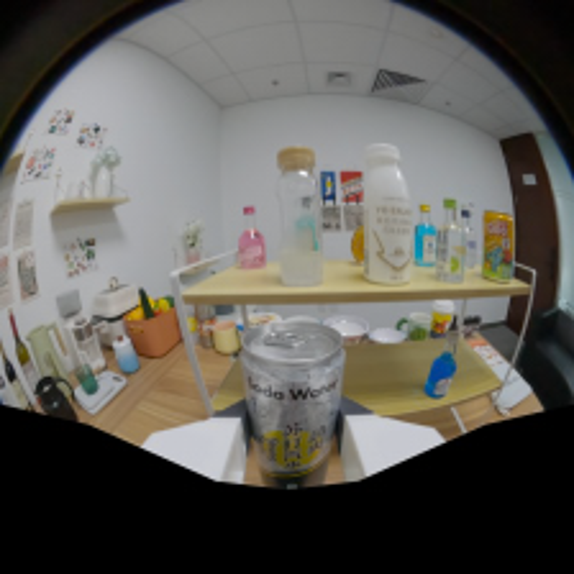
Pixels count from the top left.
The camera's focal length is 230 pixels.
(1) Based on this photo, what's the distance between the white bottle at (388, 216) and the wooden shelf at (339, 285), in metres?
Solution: 0.085 meters
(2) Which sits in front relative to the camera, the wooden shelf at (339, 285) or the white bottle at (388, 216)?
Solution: the white bottle
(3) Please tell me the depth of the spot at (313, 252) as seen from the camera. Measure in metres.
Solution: 0.216 meters
